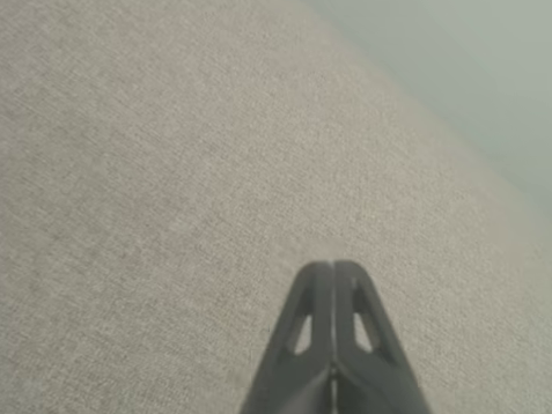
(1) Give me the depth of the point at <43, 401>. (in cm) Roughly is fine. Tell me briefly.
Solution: The estimated depth of the point at <43, 401> from the camera is 17 cm.
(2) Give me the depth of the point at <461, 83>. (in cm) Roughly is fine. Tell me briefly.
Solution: The estimated depth of the point at <461, 83> from the camera is 78 cm.
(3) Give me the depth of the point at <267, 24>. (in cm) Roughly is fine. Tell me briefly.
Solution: The estimated depth of the point at <267, 24> from the camera is 38 cm.
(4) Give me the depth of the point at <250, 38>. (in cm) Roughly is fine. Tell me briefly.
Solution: The estimated depth of the point at <250, 38> from the camera is 35 cm.
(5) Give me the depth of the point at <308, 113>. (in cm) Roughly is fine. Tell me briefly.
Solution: The estimated depth of the point at <308, 113> from the camera is 34 cm.
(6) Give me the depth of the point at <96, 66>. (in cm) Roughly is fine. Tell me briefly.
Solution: The estimated depth of the point at <96, 66> from the camera is 26 cm.
